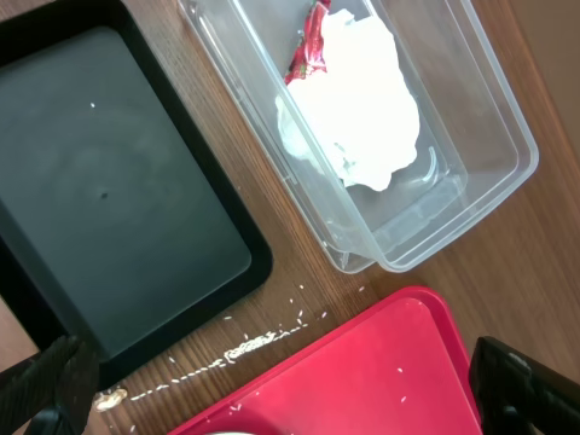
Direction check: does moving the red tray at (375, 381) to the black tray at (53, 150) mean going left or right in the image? Left.
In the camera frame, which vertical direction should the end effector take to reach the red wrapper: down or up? Up.
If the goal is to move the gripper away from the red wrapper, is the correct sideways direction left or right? Left.
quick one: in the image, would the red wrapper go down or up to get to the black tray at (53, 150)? Down.
